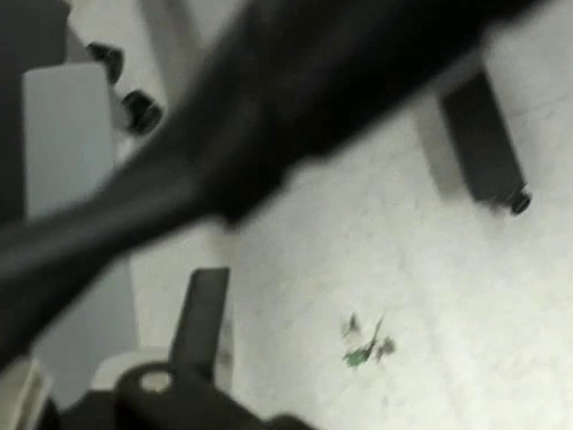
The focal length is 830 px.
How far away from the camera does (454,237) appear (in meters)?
1.190

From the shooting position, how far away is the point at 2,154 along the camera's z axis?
0.701m

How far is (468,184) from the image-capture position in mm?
1147

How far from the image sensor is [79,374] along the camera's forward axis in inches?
19.62

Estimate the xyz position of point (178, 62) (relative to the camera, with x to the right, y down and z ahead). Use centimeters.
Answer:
(-15.6, -22.1, 121.3)

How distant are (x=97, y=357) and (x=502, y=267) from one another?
80.2 cm

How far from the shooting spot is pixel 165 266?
1.191m

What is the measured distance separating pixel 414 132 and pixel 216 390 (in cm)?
111.8

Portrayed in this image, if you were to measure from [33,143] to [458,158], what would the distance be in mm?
749

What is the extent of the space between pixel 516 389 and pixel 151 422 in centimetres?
113.2

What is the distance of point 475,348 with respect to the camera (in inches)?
46.14

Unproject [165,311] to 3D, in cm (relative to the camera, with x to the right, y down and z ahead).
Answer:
(-17.1, 13.6, 118.3)

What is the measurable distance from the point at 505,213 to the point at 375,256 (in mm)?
199

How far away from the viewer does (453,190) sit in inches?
47.13

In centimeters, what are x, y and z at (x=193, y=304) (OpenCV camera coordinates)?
(-1.5, 1.5, 14.0)

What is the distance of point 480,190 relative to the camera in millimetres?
1132

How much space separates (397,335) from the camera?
3.862 feet

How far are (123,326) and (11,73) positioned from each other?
31.0 centimetres
